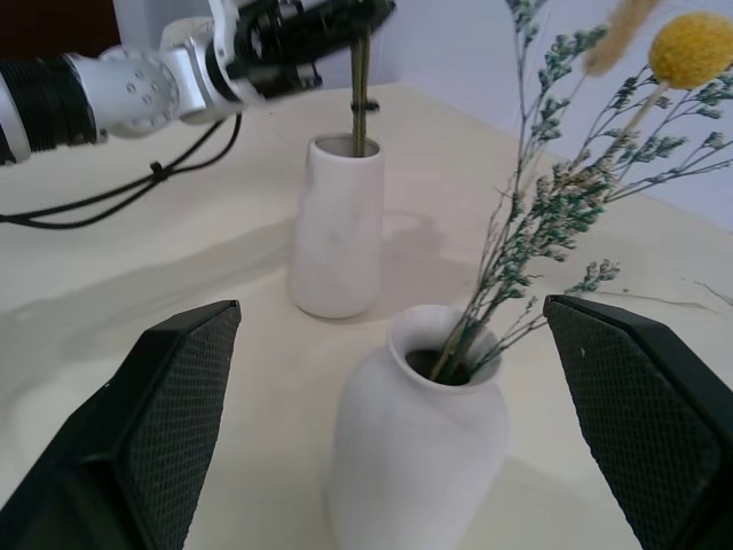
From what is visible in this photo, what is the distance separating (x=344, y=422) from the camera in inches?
7.93

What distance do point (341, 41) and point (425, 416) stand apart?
0.212 metres

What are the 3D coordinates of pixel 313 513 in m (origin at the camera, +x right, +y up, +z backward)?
(-0.026, -0.132, -0.248)

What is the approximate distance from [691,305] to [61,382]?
0.552 m

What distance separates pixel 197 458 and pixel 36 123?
26.0 centimetres

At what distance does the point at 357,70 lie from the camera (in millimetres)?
276

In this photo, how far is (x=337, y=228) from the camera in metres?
0.325

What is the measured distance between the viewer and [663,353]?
6.9 cm

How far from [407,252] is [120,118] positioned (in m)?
0.278

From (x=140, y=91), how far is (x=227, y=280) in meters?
0.173

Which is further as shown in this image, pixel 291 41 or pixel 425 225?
pixel 425 225

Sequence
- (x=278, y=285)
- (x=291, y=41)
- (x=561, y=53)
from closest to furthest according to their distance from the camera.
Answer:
(x=561, y=53)
(x=291, y=41)
(x=278, y=285)

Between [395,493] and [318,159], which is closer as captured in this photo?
[395,493]

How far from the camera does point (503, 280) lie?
17.2cm

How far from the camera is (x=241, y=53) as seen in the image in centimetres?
27.8

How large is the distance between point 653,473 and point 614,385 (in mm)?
14

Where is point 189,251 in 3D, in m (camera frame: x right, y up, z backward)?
(-0.161, 0.021, -0.427)

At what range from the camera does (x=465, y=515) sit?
190mm

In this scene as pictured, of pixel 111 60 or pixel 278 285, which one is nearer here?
pixel 111 60

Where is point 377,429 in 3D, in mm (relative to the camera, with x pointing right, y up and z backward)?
(7, -63, -184)

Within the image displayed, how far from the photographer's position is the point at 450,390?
0.547 feet

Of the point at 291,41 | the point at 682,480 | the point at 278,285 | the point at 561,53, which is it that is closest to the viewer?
the point at 682,480

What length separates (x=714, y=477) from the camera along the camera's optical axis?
58 millimetres
